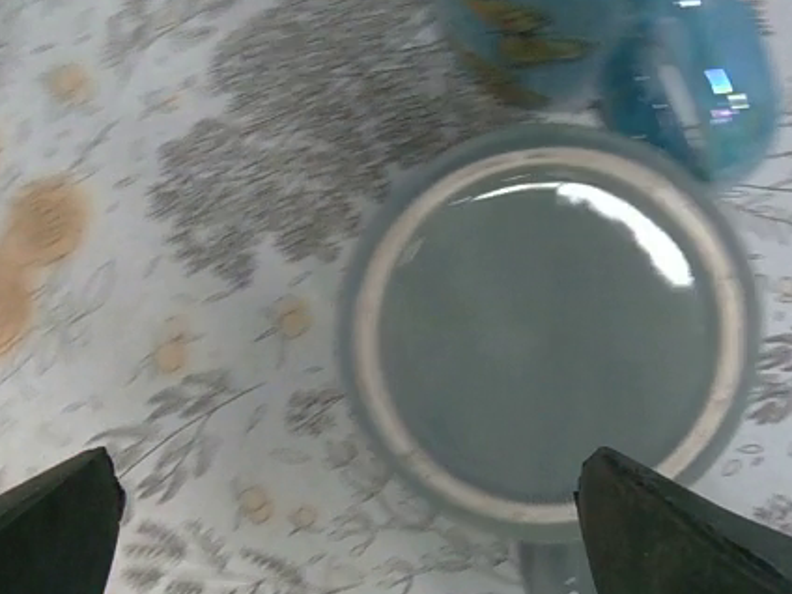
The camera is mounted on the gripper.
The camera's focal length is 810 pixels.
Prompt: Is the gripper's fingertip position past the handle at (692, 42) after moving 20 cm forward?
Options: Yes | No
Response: Yes

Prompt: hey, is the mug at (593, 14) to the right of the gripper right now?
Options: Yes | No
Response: Yes

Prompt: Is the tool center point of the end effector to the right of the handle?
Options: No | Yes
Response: No

